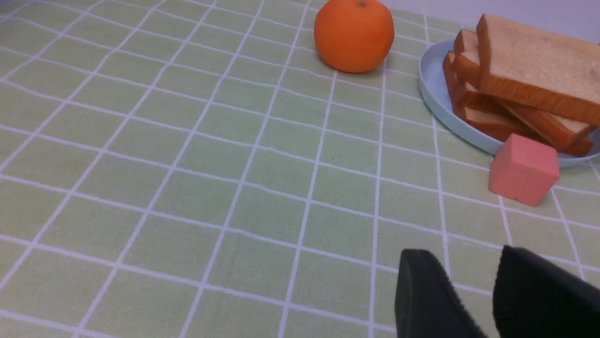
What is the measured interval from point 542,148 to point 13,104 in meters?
0.385

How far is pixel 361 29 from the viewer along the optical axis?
373mm

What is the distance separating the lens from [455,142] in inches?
14.25

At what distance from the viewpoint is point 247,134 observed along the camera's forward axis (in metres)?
0.323

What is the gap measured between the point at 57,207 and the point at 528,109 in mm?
338

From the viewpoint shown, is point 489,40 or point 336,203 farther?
point 489,40

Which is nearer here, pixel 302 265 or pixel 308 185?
pixel 302 265

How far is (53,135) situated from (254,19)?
9.56 inches

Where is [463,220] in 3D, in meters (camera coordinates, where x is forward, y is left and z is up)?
(0.301, -0.114, -0.033)

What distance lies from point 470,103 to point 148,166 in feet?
0.871

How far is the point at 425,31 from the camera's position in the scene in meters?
0.504

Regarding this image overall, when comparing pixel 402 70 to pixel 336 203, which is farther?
pixel 402 70

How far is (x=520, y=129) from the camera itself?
0.359 m

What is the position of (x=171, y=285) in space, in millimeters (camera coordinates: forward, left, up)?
(228, 70, -60)

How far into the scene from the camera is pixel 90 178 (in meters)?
0.268

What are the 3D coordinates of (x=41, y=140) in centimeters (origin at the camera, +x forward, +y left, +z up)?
(28.2, 17.3, 2.2)

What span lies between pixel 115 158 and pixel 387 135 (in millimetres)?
208

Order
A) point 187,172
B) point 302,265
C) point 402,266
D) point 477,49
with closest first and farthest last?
1. point 402,266
2. point 302,265
3. point 187,172
4. point 477,49

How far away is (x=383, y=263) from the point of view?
0.263 m

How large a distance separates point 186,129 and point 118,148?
4.9 cm

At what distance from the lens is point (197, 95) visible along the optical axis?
13.56 inches

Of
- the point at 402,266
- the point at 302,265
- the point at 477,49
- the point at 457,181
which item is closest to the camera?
the point at 402,266

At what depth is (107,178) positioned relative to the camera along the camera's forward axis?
0.887 feet
